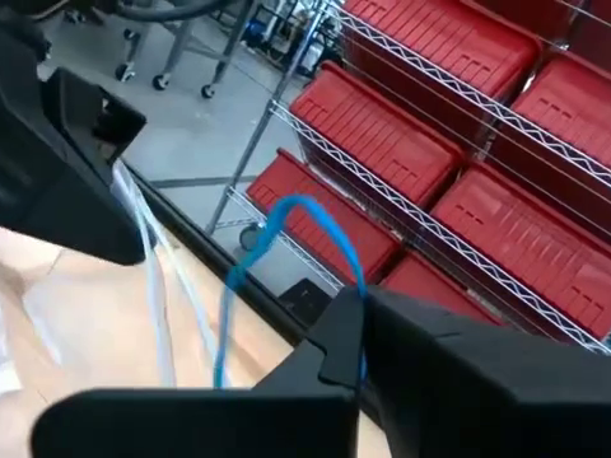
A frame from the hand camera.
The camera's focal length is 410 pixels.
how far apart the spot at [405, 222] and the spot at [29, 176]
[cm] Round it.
119cm.
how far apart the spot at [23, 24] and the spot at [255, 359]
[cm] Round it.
32cm.
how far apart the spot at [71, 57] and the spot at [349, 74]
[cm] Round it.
243cm.
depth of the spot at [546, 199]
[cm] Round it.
113cm.
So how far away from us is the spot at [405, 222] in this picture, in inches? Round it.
49in.
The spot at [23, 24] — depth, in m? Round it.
0.15m.
